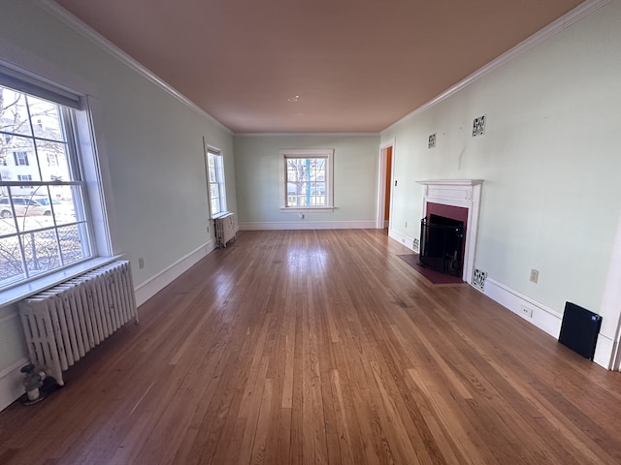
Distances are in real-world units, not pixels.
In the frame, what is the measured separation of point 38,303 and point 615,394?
11.6 feet

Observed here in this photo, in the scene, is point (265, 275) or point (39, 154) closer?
point (39, 154)

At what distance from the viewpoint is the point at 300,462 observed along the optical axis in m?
1.27

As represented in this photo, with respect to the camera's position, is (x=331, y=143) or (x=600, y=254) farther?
(x=331, y=143)

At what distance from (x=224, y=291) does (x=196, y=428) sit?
1.92 m

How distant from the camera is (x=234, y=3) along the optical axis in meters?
1.83

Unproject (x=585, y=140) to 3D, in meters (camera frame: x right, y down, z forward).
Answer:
(2.03, -0.68, 1.98)

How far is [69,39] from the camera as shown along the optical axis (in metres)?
2.02

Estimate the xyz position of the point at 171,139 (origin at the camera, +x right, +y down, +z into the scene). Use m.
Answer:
(-1.89, -1.27, 3.63)

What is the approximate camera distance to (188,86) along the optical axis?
11.4 feet

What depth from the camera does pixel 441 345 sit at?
216cm

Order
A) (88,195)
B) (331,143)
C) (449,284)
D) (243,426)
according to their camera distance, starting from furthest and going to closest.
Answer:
(331,143) → (449,284) → (88,195) → (243,426)

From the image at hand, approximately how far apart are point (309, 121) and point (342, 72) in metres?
2.63

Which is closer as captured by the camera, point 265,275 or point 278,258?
point 265,275

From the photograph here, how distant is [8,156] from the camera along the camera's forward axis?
168 centimetres

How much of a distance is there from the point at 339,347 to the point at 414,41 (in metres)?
2.70

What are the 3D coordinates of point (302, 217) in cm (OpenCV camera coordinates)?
(-23, -41, 734)

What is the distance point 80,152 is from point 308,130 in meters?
5.04

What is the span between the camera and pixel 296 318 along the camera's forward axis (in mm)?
2615

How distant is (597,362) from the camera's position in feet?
6.28

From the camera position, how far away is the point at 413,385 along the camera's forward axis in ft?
5.71

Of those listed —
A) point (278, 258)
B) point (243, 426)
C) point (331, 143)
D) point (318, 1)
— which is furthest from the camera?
point (331, 143)

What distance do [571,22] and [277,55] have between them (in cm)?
237
